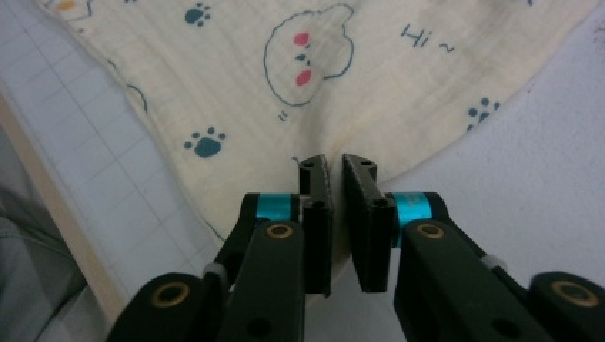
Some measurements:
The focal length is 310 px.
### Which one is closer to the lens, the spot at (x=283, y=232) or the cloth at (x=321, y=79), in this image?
the spot at (x=283, y=232)

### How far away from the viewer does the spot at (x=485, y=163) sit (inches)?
5.3 in

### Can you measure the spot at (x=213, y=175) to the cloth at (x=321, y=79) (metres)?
0.070 m

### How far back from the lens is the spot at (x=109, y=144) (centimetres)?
15.0 cm

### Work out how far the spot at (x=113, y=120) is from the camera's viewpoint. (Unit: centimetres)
15.3 cm

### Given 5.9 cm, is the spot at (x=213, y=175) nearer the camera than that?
nope

